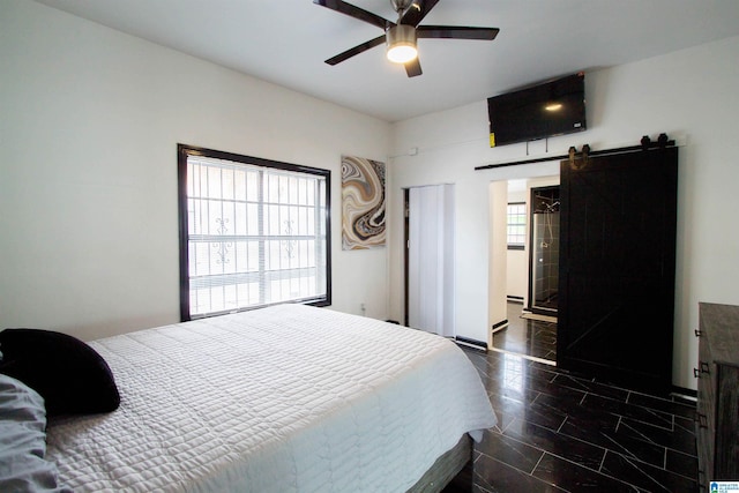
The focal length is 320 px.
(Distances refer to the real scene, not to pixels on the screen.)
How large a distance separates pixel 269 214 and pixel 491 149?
268 cm

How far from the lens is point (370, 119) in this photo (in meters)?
4.48

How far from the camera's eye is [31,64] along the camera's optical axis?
2.13 metres

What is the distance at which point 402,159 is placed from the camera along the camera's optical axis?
473cm

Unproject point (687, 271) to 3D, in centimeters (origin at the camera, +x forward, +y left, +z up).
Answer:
(279, -274, -22)

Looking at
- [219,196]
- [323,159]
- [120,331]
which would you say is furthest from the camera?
[323,159]

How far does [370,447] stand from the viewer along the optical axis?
1.25 m

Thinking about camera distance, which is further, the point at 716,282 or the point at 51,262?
the point at 716,282

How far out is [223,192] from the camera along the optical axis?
312 centimetres

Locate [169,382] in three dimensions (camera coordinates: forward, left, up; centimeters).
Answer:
(144, 89, -61)

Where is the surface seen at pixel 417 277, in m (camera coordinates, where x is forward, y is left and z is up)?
(4.69, -0.69, -0.45)

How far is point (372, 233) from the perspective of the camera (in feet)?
14.9

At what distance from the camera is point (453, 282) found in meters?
4.33

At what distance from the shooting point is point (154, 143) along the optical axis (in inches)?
104

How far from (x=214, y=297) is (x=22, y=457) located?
7.72 feet

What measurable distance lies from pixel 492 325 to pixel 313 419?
3603mm

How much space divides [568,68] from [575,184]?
110cm

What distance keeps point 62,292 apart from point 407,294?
375 centimetres

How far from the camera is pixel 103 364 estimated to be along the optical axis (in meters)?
1.29

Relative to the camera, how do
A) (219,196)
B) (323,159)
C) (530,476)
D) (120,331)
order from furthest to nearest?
(323,159), (219,196), (120,331), (530,476)

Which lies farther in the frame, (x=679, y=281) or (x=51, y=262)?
(x=679, y=281)

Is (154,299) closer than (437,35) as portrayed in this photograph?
No

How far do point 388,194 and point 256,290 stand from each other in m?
2.40
